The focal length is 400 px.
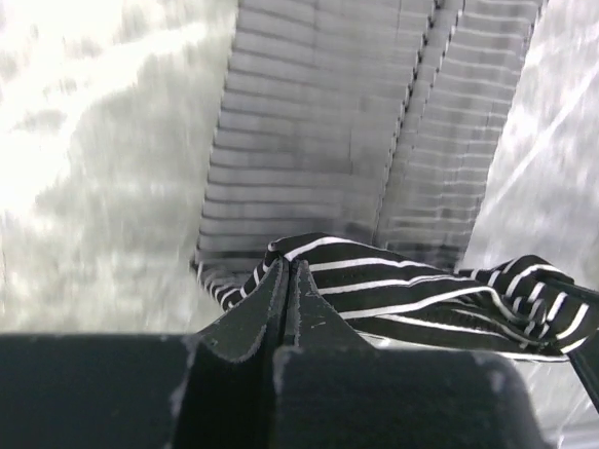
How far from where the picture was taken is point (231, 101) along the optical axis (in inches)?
8.17

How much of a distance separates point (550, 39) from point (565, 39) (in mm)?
16

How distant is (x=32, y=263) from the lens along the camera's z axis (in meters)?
0.199

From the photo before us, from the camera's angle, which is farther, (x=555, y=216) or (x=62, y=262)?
(x=555, y=216)

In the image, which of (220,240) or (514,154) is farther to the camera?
(514,154)

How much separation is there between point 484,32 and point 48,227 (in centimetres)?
27.4

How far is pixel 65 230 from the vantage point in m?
0.199

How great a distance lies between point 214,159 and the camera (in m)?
0.215

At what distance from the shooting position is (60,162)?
0.618 feet

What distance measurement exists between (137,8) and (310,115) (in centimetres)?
9.9

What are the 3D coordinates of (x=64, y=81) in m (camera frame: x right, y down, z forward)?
(-0.104, -0.063, 0.178)

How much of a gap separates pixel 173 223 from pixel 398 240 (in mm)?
154

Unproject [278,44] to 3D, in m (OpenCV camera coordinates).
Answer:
(-0.010, -0.093, 0.206)

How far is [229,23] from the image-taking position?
0.195 metres

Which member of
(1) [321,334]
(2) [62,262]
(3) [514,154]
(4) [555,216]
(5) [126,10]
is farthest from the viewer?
(4) [555,216]

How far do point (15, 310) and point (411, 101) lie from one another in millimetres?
248

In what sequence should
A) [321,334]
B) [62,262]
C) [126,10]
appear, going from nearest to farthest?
[321,334] < [126,10] < [62,262]

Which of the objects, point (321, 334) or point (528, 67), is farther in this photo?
point (528, 67)

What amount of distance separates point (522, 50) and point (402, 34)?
9.8 cm

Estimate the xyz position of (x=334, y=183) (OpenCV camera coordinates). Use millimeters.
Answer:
(22, -25, 248)

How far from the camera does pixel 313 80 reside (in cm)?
22.0

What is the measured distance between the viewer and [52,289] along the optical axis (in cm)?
20.7

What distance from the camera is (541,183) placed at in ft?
1.060
